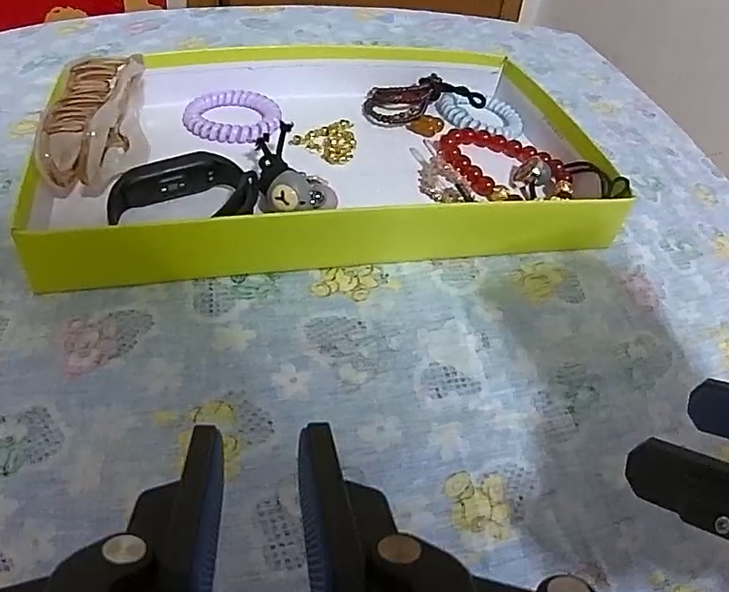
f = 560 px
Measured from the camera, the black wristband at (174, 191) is 0.24m away.
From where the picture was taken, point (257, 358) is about 0.19m away.
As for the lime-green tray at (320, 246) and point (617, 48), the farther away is point (617, 48).
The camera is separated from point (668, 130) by 0.40m.
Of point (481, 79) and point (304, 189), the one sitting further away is point (481, 79).
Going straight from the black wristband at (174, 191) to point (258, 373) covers 0.10m.
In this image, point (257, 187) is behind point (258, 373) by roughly 0.04m.
